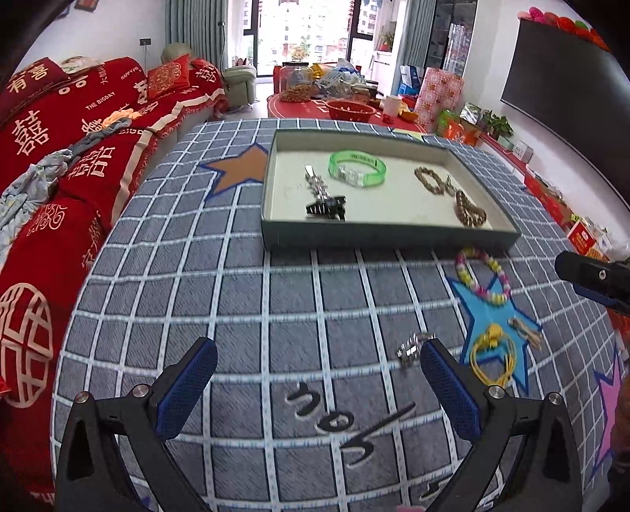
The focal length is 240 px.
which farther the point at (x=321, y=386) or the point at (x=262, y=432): The point at (x=321, y=386).
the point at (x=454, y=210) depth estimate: 268 mm.
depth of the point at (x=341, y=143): 327 mm.
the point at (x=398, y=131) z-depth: 450 mm.
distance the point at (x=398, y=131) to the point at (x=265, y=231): 437 mm.
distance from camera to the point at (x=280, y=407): 131 mm.
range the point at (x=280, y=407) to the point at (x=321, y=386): 29 mm.
